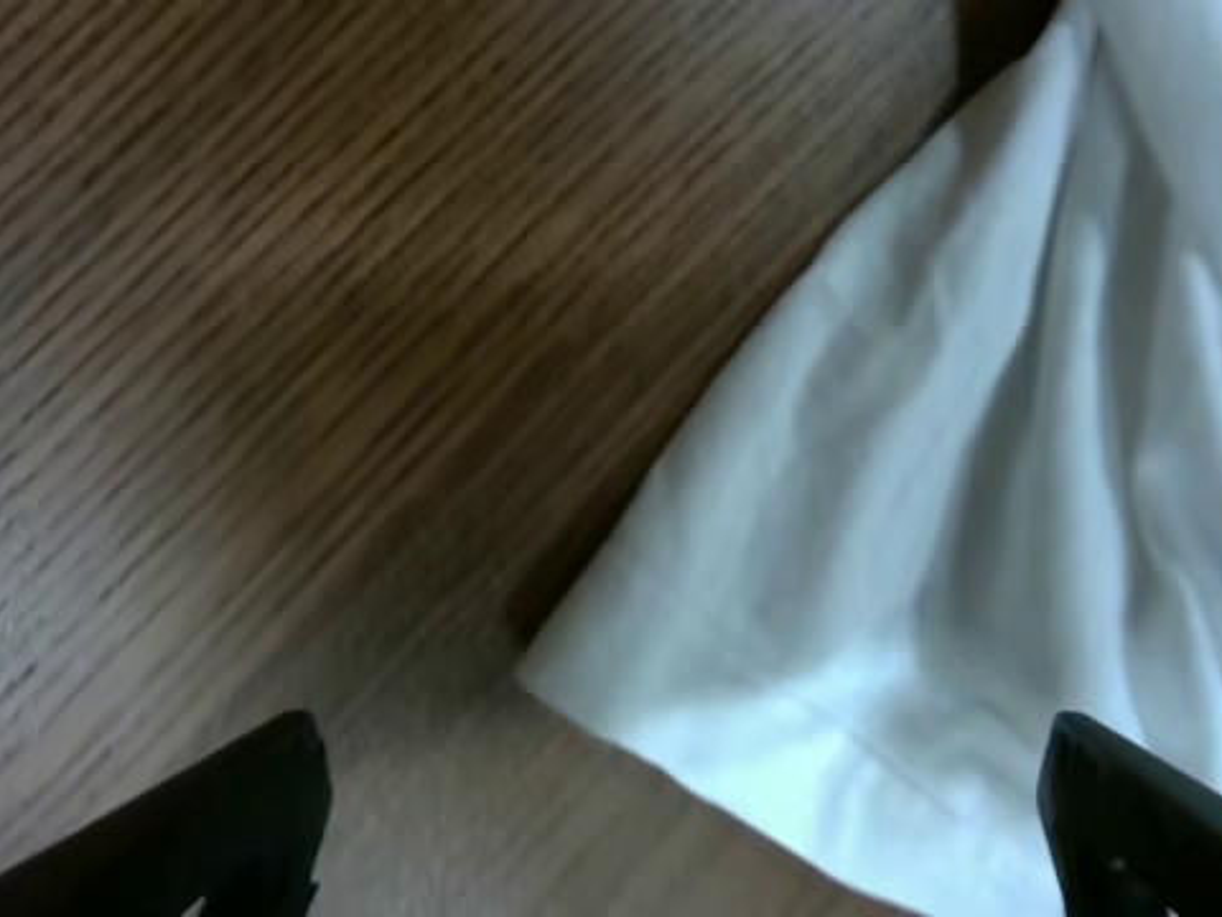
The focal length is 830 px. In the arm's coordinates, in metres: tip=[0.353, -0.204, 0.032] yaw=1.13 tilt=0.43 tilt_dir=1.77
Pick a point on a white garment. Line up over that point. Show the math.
White garment: at (1083, 467)
Where the gripper would land: (590, 610)
Offset right in the picture ≈ 0.098 m
Offset up in the picture ≈ 0.019 m
Picture right, in the arm's axes = (cos(yaw), sin(yaw)) = (cos(1.13), sin(1.13)) = (0.427, 0.904)
Picture up, in the arm's axes = (-sin(yaw), cos(yaw)) = (-0.904, 0.427)
Move = offset right × picture right + offset up × picture up = 0.098 × (0.427, 0.904) + 0.019 × (-0.904, 0.427) = (0.025, 0.097) m
Target = tip + move = (0.353, -0.204) + (0.025, 0.097) = (0.378, -0.107) m
Distance to move = √(0.025² + 0.097²) = 0.100 m
Already lined up (within 0.02 m)? 0.100 ≥ 0.02, so no
